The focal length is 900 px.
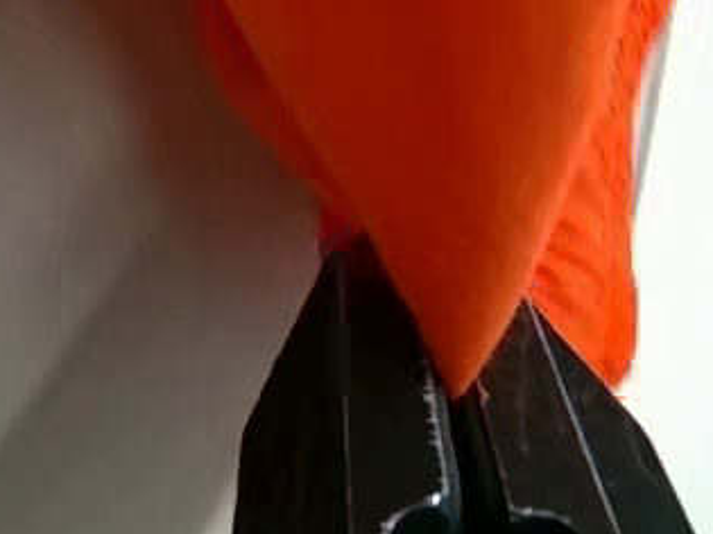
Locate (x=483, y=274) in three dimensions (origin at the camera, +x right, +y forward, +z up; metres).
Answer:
(0.010, 0.070, -0.001)

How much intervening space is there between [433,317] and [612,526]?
2.0 centimetres

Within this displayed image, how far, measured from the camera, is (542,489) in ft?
0.204

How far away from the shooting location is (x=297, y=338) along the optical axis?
70 millimetres

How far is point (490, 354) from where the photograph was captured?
70 millimetres

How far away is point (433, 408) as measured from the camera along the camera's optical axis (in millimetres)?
66

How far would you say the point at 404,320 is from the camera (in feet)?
0.227

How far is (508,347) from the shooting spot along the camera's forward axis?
6.9cm

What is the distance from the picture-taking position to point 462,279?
0.230 ft

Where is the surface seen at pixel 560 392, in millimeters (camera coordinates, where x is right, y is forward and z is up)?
(15, 68, -9)

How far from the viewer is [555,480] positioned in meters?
0.063

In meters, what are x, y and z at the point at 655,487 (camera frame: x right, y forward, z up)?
(0.021, 0.064, -0.016)

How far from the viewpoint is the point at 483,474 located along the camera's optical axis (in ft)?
0.211
